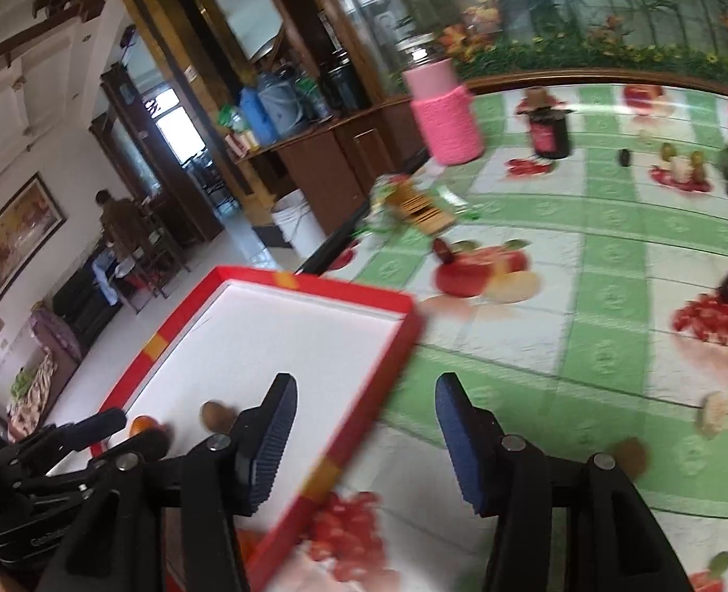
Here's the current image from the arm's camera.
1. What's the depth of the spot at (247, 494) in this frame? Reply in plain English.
2.6 inches from the camera.
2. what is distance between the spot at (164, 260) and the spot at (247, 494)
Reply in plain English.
Best guess: 140.1 inches.
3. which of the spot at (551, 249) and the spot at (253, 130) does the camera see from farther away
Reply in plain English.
The spot at (253, 130) lies farther out.
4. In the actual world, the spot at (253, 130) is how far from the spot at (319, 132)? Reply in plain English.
That's roughly 20.0 inches.
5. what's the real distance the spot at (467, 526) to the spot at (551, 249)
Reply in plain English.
approx 8.1 inches
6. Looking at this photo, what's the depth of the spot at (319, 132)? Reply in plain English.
Roughly 51.4 inches.
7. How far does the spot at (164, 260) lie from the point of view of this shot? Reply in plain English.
Its depth is about 115.3 inches.
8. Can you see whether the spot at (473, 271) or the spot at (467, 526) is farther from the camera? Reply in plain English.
The spot at (473, 271), I'd say.
